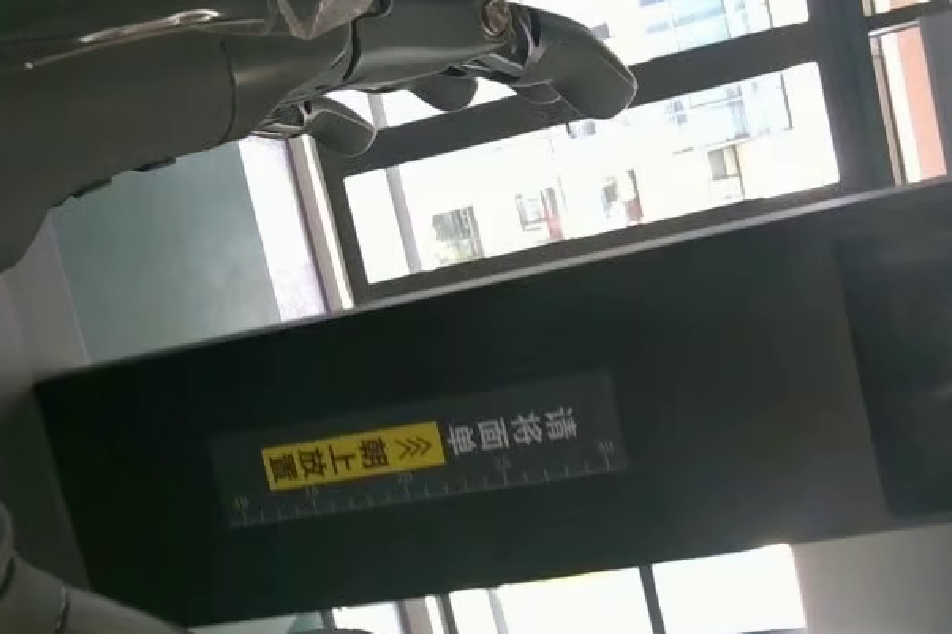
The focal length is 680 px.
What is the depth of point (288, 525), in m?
0.358
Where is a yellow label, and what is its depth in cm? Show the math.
Position in the image: (400, 448)
Edges: (265, 470), (440, 442)
Span in the image = √((440 - 265)² + (470 - 442)²) = 177 px
True span ≈ 9.5 cm
Distance from the camera = focal length × true span / span in the image = 680 × 9.5 / 177 = 36.5 cm
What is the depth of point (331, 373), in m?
0.346
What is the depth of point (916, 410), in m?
0.302
